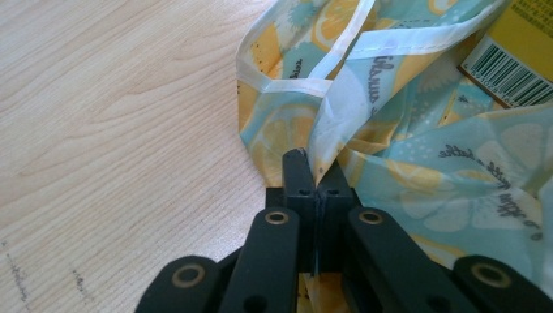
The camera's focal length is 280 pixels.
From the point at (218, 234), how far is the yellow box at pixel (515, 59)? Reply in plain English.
The yellow box at pixel (515, 59) lies at a distance from the point at (218, 234) of about 13.6cm.
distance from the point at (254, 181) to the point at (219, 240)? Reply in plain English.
The distance separating the point at (254, 181) and the point at (219, 240) is roughly 2.8cm.
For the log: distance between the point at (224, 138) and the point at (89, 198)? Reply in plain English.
The real-world distance between the point at (224, 138) and the point at (89, 198) is approximately 6.7cm.
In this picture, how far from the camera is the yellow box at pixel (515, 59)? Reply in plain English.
Seen from the camera, the yellow box at pixel (515, 59) lies at a depth of 10.8cm.
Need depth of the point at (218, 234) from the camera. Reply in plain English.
The camera sees the point at (218, 234) at a depth of 11.7cm.
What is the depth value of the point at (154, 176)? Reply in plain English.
The photo places the point at (154, 176) at a depth of 12.9cm.
